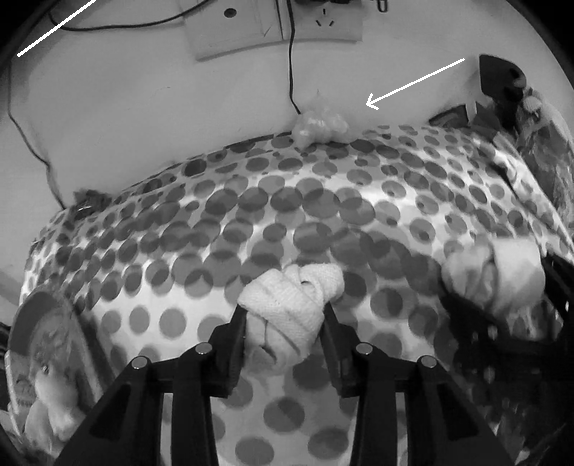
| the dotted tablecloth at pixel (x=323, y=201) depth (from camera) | 178 millimeters |
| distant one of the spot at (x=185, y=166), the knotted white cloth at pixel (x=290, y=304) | the spot at (x=185, y=166) |
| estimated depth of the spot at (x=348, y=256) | 150 millimeters |
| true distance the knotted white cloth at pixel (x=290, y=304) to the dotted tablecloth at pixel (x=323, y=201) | 109 millimeters |
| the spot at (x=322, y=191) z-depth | 183 millimeters |
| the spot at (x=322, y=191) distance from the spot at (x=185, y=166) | 160 millimeters |
